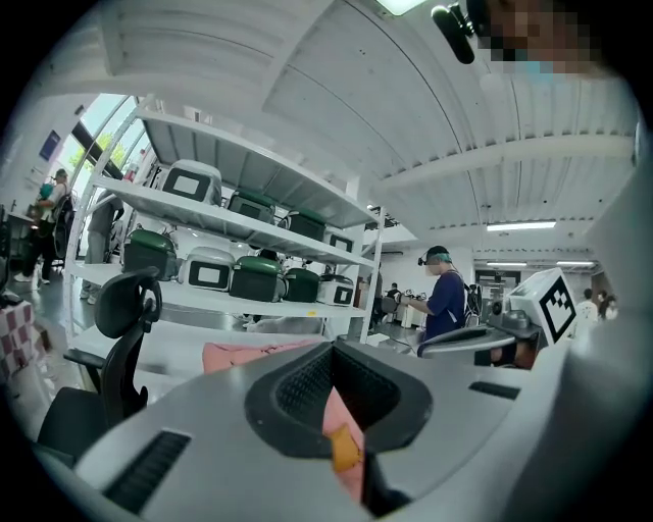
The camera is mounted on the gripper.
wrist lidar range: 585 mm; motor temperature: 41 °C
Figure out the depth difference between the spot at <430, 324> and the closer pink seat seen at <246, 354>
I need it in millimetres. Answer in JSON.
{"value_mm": 459}
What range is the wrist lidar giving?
585 mm
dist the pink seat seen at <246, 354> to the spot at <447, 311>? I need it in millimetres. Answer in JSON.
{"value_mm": 1255}
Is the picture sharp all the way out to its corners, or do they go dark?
The corners go dark
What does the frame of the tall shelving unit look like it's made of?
Painted metal, it seems
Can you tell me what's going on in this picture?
A wide fisheye view of a bright workshop-like room shows a gripper in front, white shelves holding green and pale cases, a black office chair, and several people in the background.
